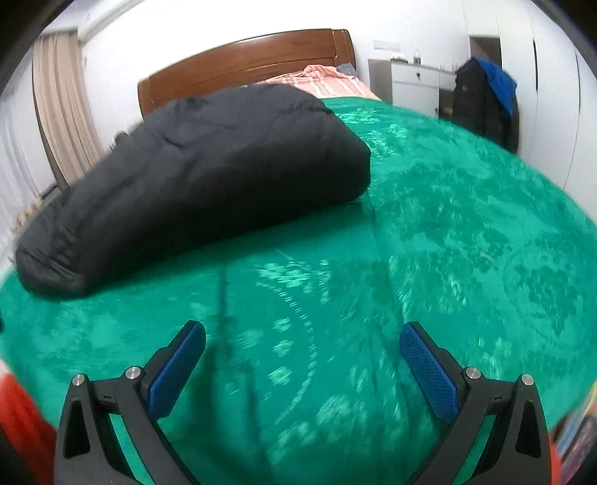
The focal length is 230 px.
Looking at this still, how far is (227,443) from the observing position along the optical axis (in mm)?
91

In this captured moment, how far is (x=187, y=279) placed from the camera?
177 millimetres

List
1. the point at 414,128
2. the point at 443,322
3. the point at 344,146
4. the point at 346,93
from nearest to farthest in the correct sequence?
the point at 443,322, the point at 344,146, the point at 414,128, the point at 346,93

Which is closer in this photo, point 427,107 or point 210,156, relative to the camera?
point 210,156

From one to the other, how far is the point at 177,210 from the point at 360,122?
0.423 metres

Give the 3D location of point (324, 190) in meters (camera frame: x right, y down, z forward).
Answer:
(0.018, -0.051, 0.174)

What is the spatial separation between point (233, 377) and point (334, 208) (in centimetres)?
16.3

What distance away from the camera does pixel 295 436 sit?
0.303 feet

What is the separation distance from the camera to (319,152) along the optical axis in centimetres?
15.1

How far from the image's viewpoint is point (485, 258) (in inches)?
5.70

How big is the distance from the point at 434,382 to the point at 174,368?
0.105 m

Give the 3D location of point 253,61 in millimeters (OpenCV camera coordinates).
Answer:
(-382, -1526, 1287)

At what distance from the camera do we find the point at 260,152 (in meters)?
0.143

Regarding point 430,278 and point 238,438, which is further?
point 430,278

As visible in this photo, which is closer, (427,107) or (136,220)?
(136,220)

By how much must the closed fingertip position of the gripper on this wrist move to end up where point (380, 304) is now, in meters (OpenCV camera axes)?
(0.049, -0.006, 0.010)

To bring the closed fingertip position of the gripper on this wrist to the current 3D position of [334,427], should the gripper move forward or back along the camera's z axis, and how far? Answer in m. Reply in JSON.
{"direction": "back", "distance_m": 0.036}

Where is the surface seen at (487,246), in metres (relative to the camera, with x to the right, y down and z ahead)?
(0.162, -0.009, 0.152)

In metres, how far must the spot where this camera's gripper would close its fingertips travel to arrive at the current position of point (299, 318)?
0.013

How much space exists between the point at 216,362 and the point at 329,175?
0.151 meters

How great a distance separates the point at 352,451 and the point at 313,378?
0.158ft

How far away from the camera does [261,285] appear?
164 millimetres

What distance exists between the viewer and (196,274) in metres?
0.180

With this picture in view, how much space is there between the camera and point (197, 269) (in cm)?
18.4

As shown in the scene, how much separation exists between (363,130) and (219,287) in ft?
1.227

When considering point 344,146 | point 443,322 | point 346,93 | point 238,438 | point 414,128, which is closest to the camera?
point 238,438

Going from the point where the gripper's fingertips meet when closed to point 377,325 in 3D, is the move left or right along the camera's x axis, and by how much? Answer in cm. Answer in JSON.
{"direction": "right", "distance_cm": 4.5}
